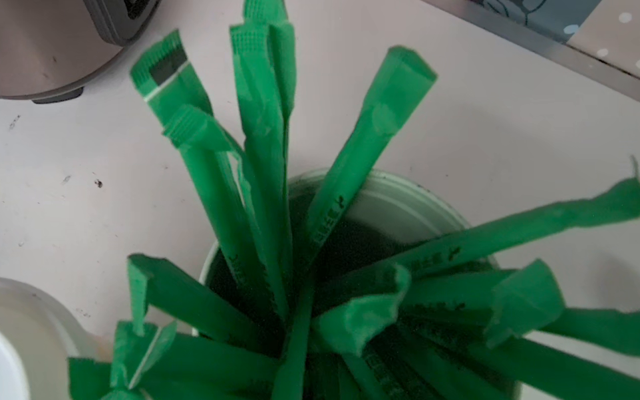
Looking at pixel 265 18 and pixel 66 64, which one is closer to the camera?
pixel 265 18

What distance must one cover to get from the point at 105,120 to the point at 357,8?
22.1 centimetres

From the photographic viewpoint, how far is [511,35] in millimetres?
412

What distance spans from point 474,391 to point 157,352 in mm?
88

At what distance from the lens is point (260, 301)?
0.463ft

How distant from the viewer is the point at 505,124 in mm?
365

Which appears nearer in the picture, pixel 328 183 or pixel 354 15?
pixel 328 183

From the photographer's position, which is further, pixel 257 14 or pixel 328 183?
pixel 328 183

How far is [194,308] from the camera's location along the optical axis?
0.115m

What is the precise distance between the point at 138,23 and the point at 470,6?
285 millimetres

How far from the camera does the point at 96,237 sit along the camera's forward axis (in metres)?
0.293

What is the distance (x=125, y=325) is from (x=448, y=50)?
348 millimetres

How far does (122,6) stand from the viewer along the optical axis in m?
0.269

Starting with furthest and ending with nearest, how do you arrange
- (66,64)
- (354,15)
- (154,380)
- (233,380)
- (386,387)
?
1. (354,15)
2. (66,64)
3. (386,387)
4. (233,380)
5. (154,380)

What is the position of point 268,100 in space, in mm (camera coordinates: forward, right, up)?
(114, -14, 24)

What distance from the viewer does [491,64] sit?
382 millimetres

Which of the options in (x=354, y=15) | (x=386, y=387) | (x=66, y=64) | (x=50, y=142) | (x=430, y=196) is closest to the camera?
(x=386, y=387)

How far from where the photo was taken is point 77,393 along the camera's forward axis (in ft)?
0.271

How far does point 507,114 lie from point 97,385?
0.351m

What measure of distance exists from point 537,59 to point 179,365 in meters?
0.379

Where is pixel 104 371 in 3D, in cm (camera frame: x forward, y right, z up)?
(8.9, -4.6, -3.4)

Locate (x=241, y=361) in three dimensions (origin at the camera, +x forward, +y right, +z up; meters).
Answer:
(0.116, -0.022, -0.040)

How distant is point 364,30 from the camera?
377 millimetres
